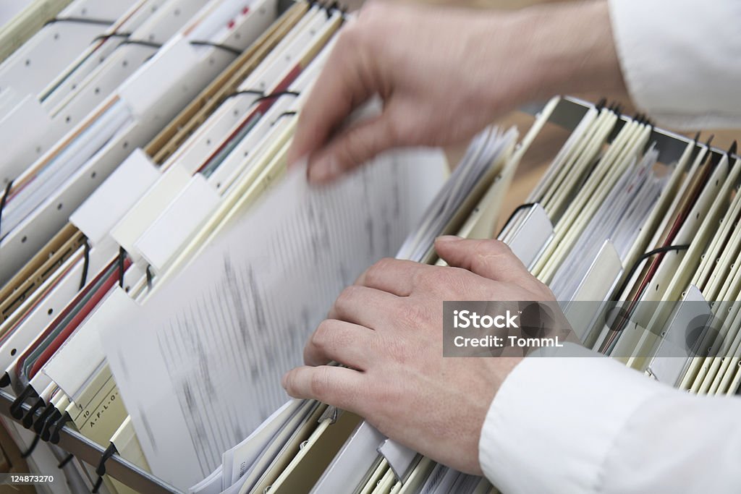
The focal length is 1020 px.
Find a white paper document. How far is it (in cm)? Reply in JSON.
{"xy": [255, 310], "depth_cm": 65.0}
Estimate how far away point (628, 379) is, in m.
0.534
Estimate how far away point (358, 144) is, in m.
0.649
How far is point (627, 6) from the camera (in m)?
0.600
